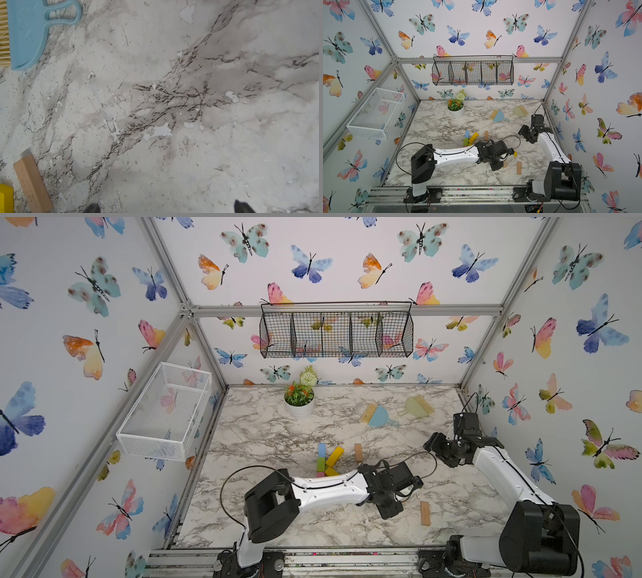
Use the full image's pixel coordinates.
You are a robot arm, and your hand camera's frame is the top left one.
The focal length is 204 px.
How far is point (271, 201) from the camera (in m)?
0.173
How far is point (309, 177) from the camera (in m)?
0.161
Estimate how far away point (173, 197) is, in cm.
20.9
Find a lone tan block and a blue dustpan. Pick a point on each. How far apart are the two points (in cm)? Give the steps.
Lone tan block: pixel (33, 185), depth ~ 27.3 cm
Blue dustpan: pixel (26, 17), depth ~ 26.1 cm
Difference in the image plane ~ 20.5 cm
Depth difference = 27.3 - 26.1 = 1.2 cm
Total distance = sqrt(difference in the image plane**2 + depth difference**2) = sqrt(20.5**2 + 1.2**2) = 20.5 cm
